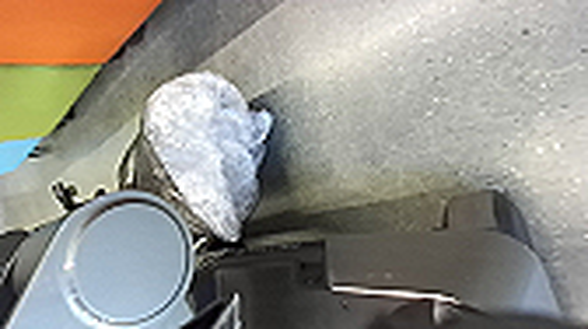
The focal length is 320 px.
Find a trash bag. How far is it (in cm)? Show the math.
Location: (194, 155)
Edge pixels: (141, 127), (254, 173)
Size in pixels = √((254 − 141)² + (173 − 127)²) = 122 px
Actual size ≈ 20.0 cm
Distance from the camera = focal length × actual size ÷ size in pixels = 320 × 20.0 ÷ 122 = 52.5 cm
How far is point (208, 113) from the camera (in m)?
0.513
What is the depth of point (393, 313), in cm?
27.5
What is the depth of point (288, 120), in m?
0.642
